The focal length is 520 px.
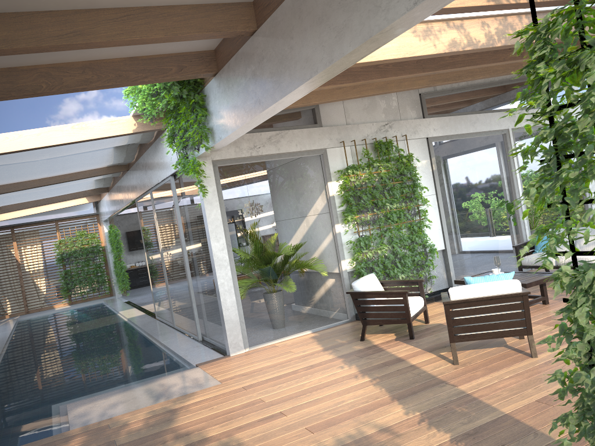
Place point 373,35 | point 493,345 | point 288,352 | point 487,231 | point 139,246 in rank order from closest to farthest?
point 373,35
point 493,345
point 288,352
point 487,231
point 139,246

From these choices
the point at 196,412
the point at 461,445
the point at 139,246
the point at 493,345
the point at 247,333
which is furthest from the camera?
the point at 139,246

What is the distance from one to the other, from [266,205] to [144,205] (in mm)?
4411

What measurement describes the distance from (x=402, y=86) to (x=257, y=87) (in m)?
3.77

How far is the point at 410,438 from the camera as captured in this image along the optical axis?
368cm

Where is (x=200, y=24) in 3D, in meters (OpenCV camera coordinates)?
(-0.83, -1.70, 4.41)

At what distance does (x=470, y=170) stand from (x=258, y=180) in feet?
13.3

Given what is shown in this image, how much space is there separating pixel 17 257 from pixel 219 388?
15.1 m

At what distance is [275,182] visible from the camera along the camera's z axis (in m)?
7.45

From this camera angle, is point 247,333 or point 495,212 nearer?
point 247,333

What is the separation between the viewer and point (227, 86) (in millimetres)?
5454

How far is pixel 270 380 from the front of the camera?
559 centimetres

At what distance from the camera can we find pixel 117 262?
17156mm

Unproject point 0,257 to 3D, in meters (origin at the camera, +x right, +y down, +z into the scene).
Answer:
(-10.38, 1.21, 18.00)

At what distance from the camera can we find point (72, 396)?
261 inches

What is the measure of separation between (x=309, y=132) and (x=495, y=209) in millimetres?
3945

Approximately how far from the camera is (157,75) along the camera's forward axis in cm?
540

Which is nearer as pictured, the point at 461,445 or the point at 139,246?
the point at 461,445

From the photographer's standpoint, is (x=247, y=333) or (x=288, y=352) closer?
(x=288, y=352)

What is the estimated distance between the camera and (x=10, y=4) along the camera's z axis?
145 inches

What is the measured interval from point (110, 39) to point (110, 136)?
387 cm

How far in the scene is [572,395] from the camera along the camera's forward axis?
2.33m

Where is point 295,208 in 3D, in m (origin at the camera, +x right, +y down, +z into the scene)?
(-0.03, -0.22, 7.56)
